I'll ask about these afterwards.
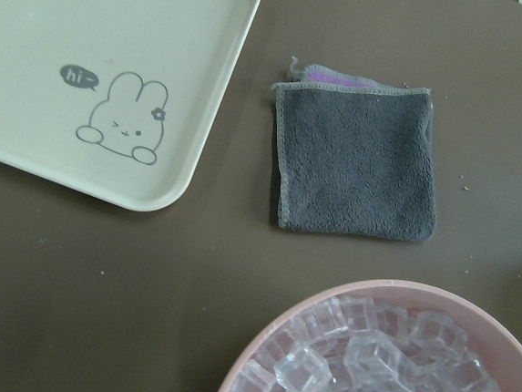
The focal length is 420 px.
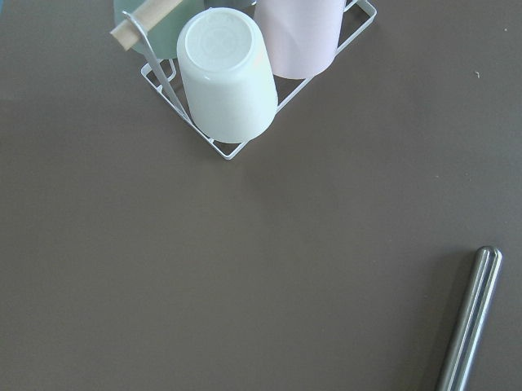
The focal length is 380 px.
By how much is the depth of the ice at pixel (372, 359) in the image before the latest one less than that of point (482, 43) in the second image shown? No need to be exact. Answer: 168 mm
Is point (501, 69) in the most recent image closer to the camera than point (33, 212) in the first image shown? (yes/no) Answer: no
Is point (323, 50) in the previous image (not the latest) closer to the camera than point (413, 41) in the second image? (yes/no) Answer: yes
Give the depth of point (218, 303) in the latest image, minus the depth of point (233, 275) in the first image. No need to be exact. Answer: 79 mm
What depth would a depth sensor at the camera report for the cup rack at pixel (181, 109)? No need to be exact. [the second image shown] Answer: around 384 mm
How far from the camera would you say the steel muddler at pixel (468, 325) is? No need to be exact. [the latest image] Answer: around 371 mm
